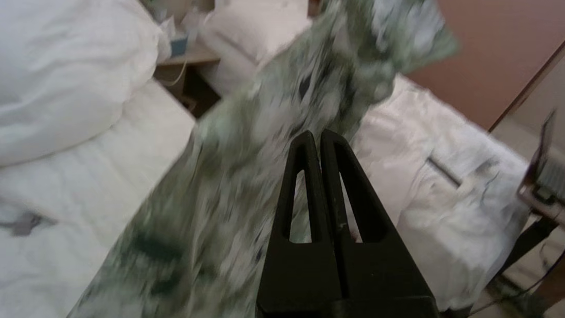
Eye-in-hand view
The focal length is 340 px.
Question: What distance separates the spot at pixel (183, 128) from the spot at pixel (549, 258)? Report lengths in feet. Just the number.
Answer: 7.9

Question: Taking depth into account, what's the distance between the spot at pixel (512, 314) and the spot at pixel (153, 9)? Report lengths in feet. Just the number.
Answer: 7.9

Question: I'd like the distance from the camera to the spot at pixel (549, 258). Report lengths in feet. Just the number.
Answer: 7.0

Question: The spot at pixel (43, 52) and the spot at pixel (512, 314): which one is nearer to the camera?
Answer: spot at pixel (43, 52)

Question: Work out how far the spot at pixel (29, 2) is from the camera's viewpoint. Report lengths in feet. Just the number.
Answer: 2.7

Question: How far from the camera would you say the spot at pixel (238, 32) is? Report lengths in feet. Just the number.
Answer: 5.5

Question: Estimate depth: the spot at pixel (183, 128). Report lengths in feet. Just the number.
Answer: 3.7

